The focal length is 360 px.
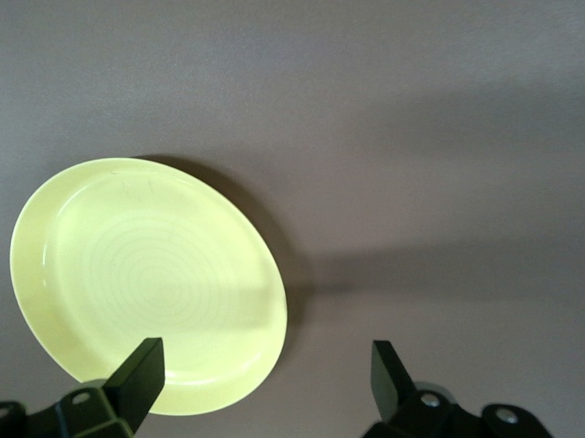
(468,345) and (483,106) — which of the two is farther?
(468,345)

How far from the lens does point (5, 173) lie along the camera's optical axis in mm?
232

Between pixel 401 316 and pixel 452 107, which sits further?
pixel 401 316

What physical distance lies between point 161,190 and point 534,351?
0.821 feet

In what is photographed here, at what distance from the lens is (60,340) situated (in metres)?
0.254

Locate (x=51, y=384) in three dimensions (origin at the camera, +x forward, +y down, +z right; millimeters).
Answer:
(288, 135, -200)

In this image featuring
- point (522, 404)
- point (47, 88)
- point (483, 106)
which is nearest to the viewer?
point (483, 106)

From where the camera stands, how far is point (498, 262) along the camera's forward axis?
204 mm

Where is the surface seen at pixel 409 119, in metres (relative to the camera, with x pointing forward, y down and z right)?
(0.187, -0.054, 0.061)

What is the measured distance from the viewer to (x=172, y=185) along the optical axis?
20.9 centimetres

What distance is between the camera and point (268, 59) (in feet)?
0.616

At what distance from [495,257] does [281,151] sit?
5.42 inches

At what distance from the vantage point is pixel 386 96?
0.607 ft

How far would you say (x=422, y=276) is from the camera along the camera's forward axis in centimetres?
21.3

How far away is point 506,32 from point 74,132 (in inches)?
9.66

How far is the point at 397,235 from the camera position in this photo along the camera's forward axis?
207mm

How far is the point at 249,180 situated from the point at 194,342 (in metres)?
0.124

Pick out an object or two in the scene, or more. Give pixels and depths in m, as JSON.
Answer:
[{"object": "yellow plate", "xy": [136, 275], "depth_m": 0.236}]
